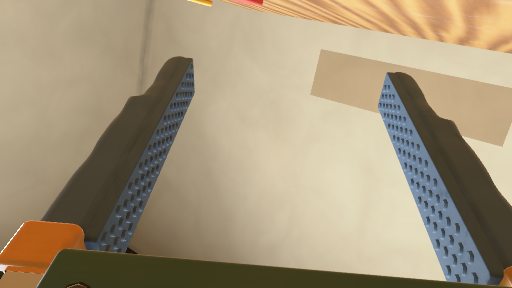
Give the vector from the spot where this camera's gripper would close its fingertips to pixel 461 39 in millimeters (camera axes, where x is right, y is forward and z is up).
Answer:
(387, 582, 177)

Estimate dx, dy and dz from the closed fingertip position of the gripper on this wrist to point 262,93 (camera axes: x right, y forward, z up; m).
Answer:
(0.028, 2.252, 0.292)

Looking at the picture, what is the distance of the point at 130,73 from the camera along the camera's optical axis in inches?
112.81

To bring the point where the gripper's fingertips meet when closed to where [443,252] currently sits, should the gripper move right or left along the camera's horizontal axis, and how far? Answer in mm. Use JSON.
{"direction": "right", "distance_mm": 34}

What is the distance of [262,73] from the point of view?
2.399 metres

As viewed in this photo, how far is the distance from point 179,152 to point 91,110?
0.675 metres

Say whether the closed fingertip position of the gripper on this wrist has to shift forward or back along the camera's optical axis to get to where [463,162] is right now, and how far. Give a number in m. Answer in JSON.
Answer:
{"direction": "back", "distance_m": 0.058}

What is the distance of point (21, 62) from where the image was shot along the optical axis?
2194 mm

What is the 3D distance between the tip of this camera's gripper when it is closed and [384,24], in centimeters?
67.8

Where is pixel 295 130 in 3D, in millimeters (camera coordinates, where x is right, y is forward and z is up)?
(240, 2330, 82)

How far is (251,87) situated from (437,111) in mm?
1098

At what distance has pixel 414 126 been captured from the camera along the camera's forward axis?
0.408ft

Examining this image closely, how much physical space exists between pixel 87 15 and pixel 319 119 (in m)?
1.605

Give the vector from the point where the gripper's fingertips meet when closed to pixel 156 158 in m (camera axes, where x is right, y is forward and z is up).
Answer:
(-0.044, -0.048, -0.031)

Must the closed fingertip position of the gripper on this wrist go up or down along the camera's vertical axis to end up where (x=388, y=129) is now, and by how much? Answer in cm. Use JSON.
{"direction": "down", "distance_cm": 2.1}

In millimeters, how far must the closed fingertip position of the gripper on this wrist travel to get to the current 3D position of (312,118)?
2123

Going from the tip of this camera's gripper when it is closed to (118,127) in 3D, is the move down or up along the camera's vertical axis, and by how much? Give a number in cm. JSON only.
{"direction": "down", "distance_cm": 2.2}

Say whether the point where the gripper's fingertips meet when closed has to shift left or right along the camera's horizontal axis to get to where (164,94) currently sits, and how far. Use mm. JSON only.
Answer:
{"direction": "left", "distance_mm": 45}

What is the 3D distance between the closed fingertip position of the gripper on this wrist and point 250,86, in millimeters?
2318

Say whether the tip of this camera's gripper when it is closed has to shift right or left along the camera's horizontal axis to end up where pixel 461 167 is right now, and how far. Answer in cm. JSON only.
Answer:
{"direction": "right", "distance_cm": 4.3}
